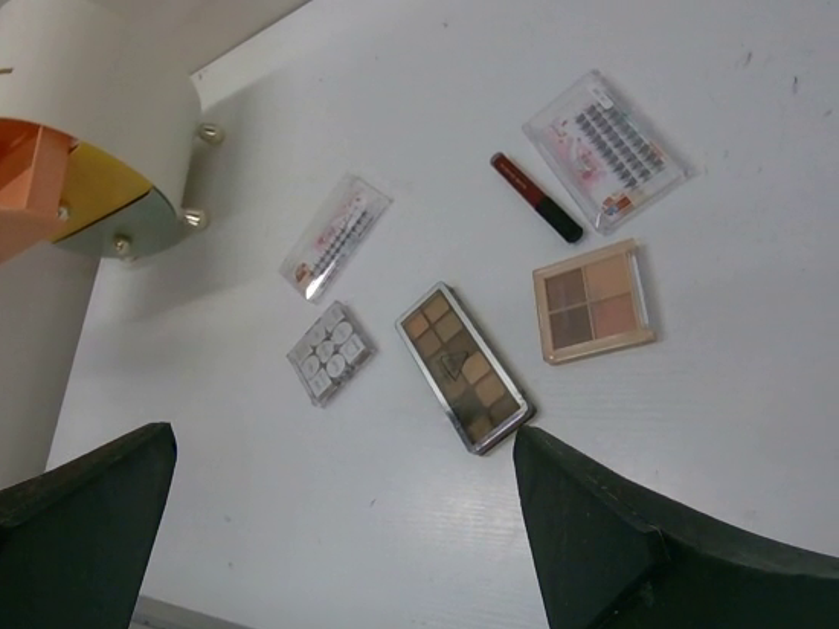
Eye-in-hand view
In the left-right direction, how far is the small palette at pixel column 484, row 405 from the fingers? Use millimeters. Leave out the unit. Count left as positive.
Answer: -87
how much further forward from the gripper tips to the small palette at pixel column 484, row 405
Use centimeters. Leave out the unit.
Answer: 16.1
